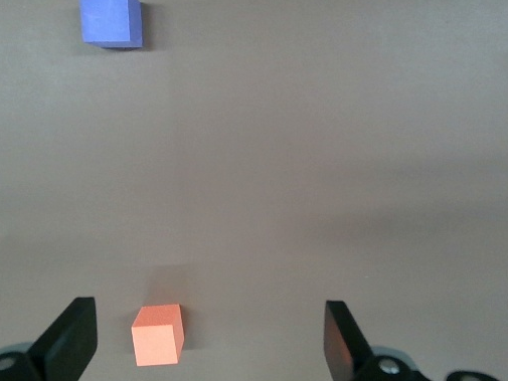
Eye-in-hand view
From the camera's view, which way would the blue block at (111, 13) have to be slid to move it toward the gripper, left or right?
Right
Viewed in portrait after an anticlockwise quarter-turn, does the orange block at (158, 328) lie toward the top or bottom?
Bottom
